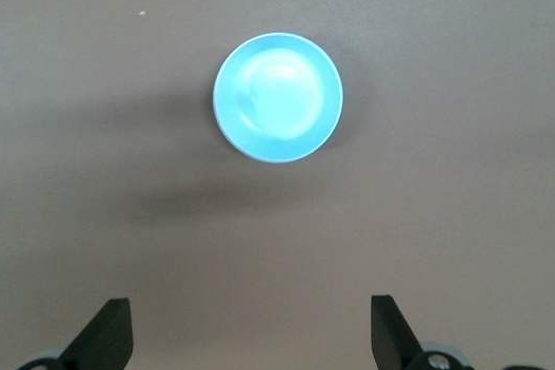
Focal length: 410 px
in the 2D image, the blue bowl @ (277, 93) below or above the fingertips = above
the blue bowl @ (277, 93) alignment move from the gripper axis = 1 centimeter right; 9 centimeters up
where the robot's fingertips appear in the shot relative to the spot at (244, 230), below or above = below
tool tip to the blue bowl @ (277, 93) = 28 centimeters
